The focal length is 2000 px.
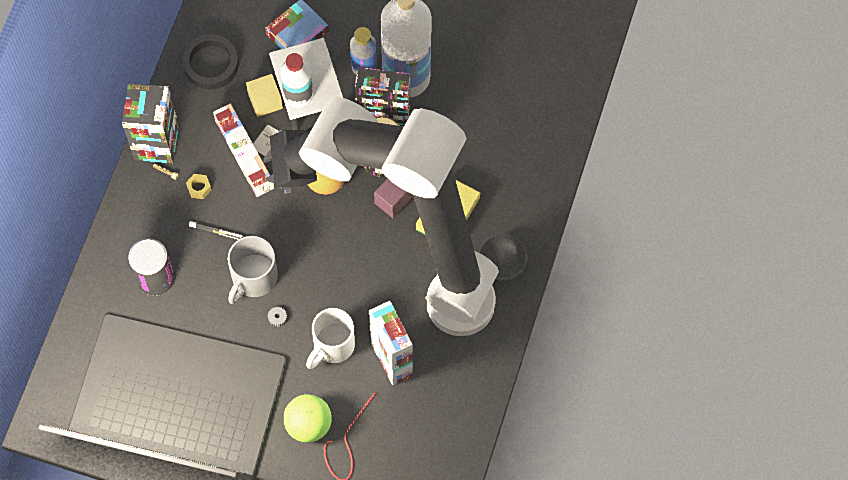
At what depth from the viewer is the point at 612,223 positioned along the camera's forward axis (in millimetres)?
4426

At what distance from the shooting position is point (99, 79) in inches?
159.02

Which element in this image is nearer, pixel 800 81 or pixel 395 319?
pixel 395 319

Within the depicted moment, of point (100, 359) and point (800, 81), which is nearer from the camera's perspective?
point (100, 359)

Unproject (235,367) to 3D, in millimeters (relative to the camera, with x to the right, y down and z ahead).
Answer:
(-327, 221, 3472)

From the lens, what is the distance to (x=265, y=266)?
11.634 feet

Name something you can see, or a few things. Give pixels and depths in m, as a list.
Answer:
- block (391, 197): 3.537 m
- bottle (296, 81): 3.471 m

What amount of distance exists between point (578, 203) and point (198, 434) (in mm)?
1316

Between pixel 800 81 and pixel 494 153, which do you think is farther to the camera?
pixel 800 81

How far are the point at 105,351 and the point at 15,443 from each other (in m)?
0.219

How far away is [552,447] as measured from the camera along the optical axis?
13.936 feet

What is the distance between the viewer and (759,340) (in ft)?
14.218

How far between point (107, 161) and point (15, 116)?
68.9cm

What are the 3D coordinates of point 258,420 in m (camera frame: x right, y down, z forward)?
(-0.284, 0.310, 3.439)

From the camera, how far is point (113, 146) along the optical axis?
4.290m

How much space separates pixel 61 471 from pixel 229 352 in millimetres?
904

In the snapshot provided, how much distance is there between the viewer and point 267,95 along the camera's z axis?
361.2 centimetres

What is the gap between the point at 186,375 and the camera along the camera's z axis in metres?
3.467
